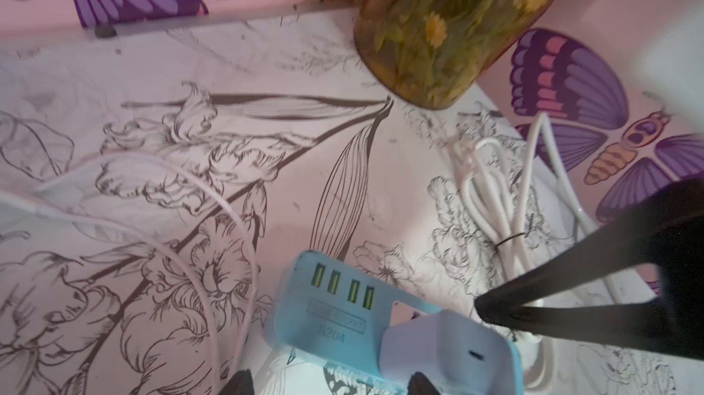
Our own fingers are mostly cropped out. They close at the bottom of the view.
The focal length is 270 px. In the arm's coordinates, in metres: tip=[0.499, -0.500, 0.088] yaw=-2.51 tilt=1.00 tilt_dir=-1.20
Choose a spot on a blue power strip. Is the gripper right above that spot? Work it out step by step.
Blue power strip: at (332, 304)
Where the gripper would land: (287, 386)
Gap right in the picture ≈ 0.014 m
Gap up in the picture ≈ 0.037 m
Picture right, in the arm's axes = (cos(yaw), sin(yaw)) = (cos(-2.51), sin(-2.51)) = (-0.807, -0.590)
Picture up, in the arm's axes = (-sin(yaw), cos(yaw)) = (0.590, -0.807)
Move = gap right × picture right + gap up × picture up = 0.014 × (-0.807, -0.590) + 0.037 × (0.590, -0.807) = (0.011, -0.038) m
Goal = tip + move = (0.499, -0.500) + (0.011, -0.038) = (0.510, -0.538) m
Length of the move = √(0.011² + (-0.038)²) = 0.040 m
Lined up (within 0.02 m)? 0.040 ≥ 0.02, so no
